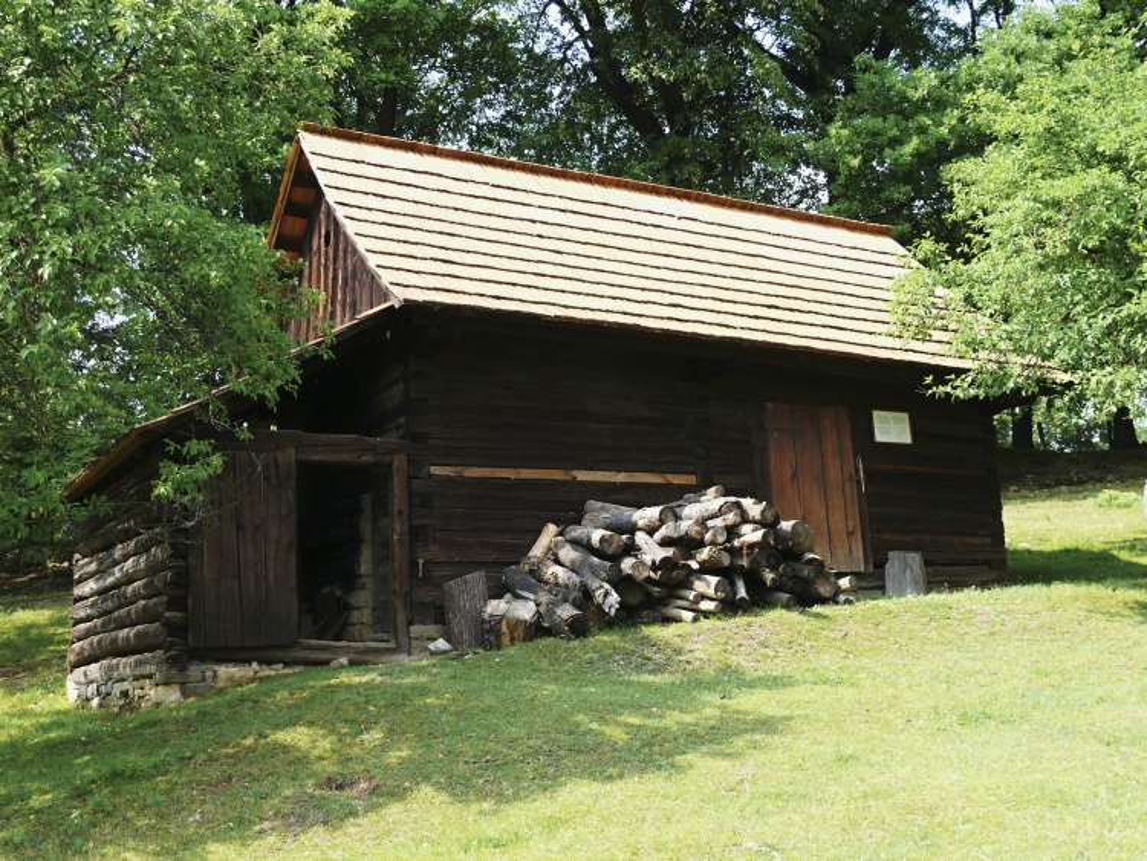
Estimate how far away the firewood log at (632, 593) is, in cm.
1200.0
